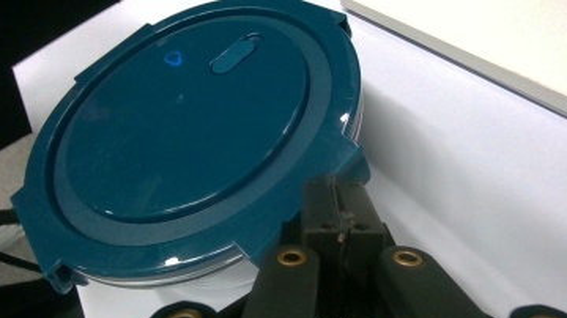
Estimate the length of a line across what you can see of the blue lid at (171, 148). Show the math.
Actual span ≈ 13.7 cm
Endpoints: (17, 192), (359, 95)
Span in the image = √((359 - 17)² + (192 - 95)²) = 355 px
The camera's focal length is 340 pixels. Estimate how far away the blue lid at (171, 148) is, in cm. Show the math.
Depth = focal length × actual span / span in the image = 340 × 13.7 / 355 = 13.1 cm
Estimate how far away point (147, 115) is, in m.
0.145
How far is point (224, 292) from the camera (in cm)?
16.7
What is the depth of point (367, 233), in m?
0.073
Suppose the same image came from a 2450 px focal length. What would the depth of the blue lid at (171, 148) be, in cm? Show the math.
Depth = focal length × actual span / span in the image = 2450 × 13.7 / 355 = 94.5 cm
